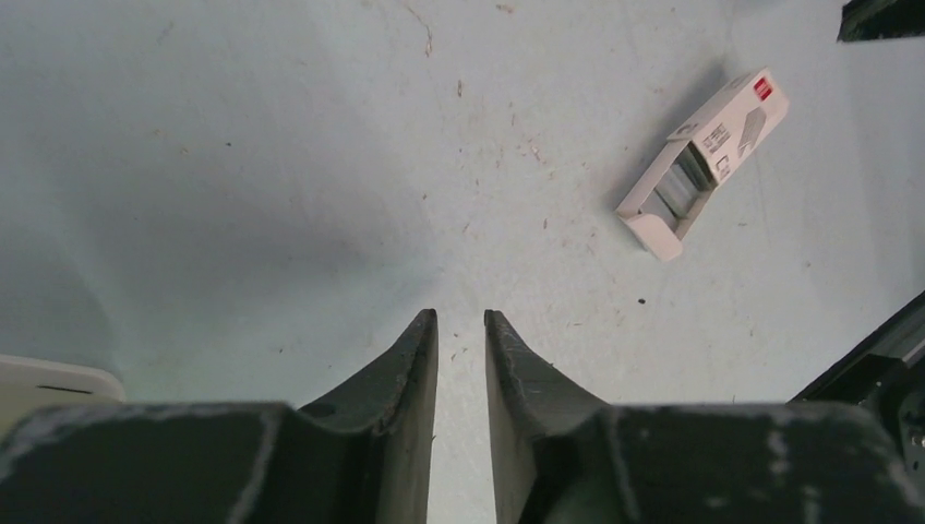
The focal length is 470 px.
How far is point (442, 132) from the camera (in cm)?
17.2
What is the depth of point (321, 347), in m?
0.160
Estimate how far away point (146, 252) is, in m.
0.137
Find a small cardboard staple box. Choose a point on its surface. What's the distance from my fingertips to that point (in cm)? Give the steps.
Where the fingertips would meet: pixel (460, 319), depth ≈ 14.9 cm
Small cardboard staple box: pixel (711, 144), depth ≈ 20.3 cm
Forward = object depth - fingertip depth = 20.3 - 14.9 = 5.4 cm
Right of the fingertips ≈ 10.9 cm
Down from the fingertips ≈ -7.0 cm
Distance = √(forward² + right² + down²) = √(5.4² + 10.9² + (-7.0)²) = 14.0 cm
